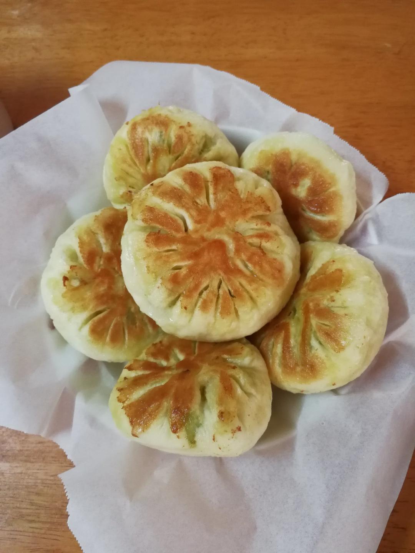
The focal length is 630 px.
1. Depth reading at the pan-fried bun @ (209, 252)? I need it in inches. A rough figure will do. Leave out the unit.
12
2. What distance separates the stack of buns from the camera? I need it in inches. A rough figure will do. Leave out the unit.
12
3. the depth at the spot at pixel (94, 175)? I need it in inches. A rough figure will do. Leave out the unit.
14
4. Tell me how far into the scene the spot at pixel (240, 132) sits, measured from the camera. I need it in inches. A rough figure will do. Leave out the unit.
14
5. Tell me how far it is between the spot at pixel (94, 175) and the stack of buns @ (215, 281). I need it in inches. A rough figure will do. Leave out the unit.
4
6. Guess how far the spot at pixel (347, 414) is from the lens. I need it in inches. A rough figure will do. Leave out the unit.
11
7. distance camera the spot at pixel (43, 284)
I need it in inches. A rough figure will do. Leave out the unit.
12
